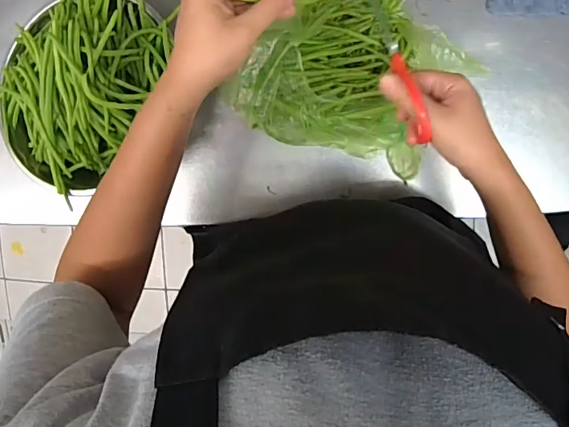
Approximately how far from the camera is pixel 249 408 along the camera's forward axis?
0.199 metres

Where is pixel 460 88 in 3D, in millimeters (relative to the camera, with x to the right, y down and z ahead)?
(148, -102, 386)

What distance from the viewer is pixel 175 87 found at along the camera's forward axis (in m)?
0.351

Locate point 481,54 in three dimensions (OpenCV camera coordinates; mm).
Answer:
(245, -191, 552)

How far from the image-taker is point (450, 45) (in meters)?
0.523

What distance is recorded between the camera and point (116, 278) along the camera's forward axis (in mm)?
387

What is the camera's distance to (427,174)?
748 millimetres

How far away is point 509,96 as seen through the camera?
0.559m

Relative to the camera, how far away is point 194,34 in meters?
0.343

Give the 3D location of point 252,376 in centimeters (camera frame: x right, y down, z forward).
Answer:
(-1.4, 7.3, 21.2)

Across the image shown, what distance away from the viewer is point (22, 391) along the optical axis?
219 mm

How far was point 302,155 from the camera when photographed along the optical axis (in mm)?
596
